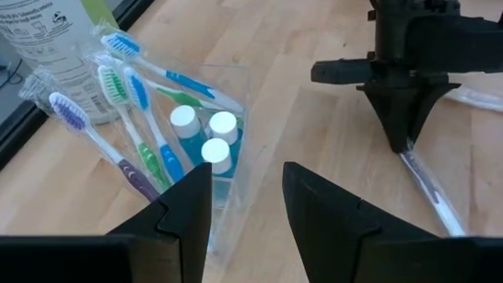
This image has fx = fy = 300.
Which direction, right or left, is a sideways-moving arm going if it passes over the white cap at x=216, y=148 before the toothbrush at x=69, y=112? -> Left.
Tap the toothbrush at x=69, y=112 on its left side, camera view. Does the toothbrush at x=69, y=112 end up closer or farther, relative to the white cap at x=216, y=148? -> Closer.
